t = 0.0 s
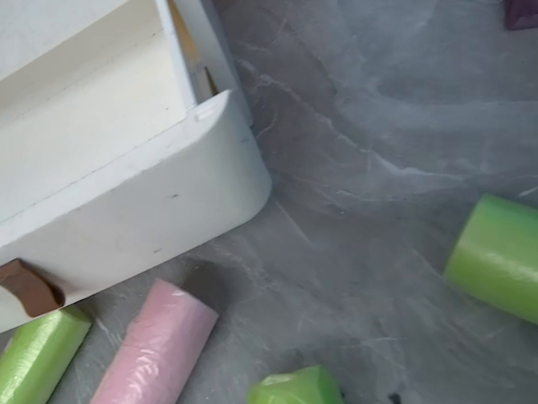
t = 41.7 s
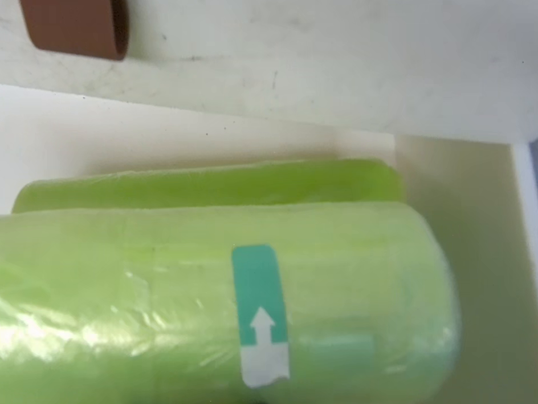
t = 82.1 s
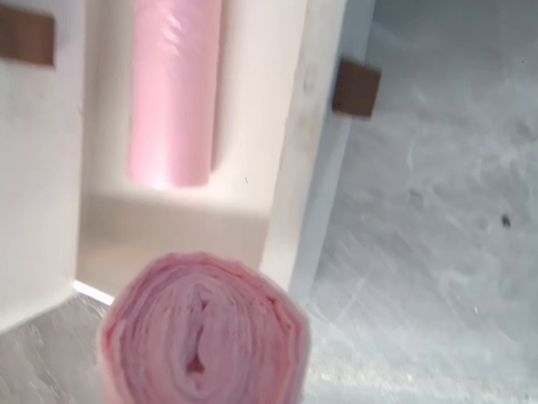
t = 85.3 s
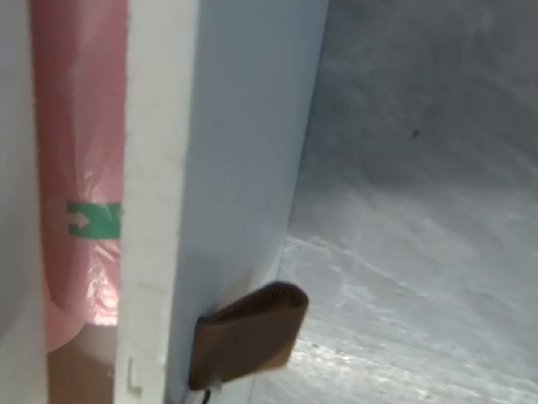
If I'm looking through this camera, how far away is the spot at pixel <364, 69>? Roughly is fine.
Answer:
12cm
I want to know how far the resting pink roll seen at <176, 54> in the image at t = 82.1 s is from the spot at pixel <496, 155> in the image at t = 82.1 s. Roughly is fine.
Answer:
16cm
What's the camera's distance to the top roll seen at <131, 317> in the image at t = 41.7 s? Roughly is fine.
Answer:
8cm
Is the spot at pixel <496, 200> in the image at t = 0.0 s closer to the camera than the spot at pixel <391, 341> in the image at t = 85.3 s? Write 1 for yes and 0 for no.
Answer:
0
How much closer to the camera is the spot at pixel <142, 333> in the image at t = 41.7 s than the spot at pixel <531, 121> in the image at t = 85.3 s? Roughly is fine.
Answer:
3cm
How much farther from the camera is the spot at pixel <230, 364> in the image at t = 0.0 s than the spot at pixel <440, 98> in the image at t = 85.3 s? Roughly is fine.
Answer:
14cm
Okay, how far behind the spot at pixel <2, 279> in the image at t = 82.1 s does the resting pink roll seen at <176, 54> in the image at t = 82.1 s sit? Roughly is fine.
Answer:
4cm
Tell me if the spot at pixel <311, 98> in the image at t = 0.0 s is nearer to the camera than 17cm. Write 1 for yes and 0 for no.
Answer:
0
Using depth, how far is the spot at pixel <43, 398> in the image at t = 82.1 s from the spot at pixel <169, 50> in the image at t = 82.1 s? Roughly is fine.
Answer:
34cm
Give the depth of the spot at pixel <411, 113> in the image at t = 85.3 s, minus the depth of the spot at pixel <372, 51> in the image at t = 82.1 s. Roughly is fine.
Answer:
-10cm
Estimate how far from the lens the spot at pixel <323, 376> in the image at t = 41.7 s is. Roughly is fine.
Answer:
9cm
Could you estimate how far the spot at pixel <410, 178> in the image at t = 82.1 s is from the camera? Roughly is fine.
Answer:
22cm
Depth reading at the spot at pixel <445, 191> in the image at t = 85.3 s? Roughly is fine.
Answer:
12cm
